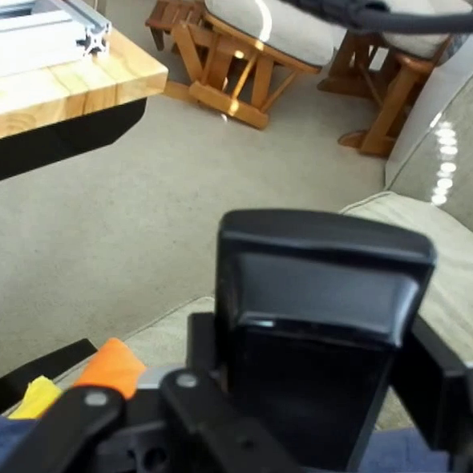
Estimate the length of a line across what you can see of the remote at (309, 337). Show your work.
Physical size: about 4.5 cm
Opposite edges: (216, 319), (397, 355)
Size in the image = sqrt((397 - 216)^2 + (355 - 319)^2) = 185 px
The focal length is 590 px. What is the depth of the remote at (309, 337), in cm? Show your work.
Depth = focal length * physical size / size in the image = 590 * 4.5 / 185 = 14.4 cm
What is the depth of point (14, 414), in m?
0.566
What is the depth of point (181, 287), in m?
1.452
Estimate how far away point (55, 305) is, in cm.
131.6
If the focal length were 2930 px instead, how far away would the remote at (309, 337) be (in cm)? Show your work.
Depth = focal length * physical size / size in the image = 2930 * 4.5 / 185 = 71.3 cm
